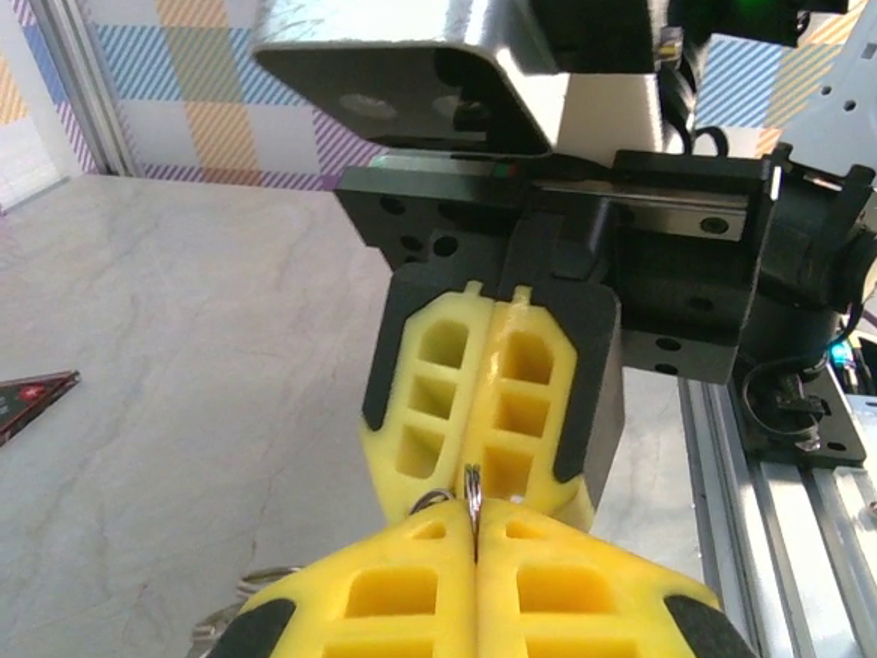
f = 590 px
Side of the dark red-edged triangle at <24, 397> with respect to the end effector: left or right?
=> The answer is left.
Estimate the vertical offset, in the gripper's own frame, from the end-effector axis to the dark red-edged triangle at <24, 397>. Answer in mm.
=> Shift 154 millimeters down.
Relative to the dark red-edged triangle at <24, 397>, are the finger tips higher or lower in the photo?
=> The finger tips are lower in the photo.
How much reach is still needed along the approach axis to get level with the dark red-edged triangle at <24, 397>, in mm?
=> Around 265 millimeters forward.
